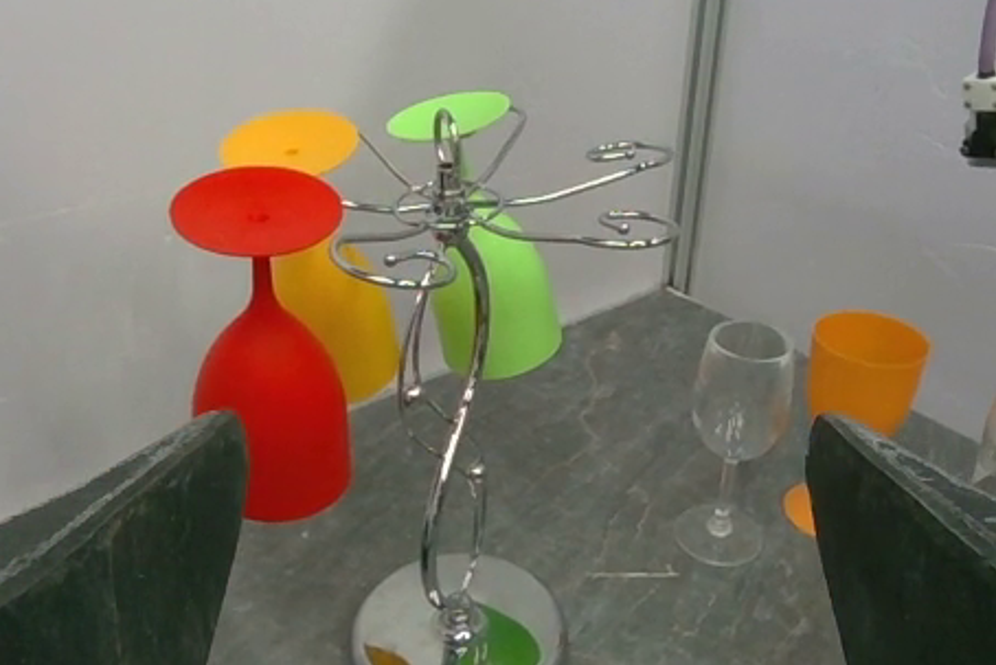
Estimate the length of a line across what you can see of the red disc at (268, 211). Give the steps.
Real size ≈ 7.4 cm
Opposite edges: (170, 211), (341, 211)
Size in pixels = 341 - 170 = 171 px
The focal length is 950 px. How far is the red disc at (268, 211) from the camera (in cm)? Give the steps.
Distance = focal length × real size / size in pixels = 950 × 7.4 / 171 = 41.1 cm
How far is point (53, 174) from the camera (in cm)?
66.0
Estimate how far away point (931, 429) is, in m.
0.890
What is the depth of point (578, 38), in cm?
92.3
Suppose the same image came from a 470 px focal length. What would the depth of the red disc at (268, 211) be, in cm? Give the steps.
Distance = focal length × real size / size in pixels = 470 × 7.4 / 171 = 20.3 cm
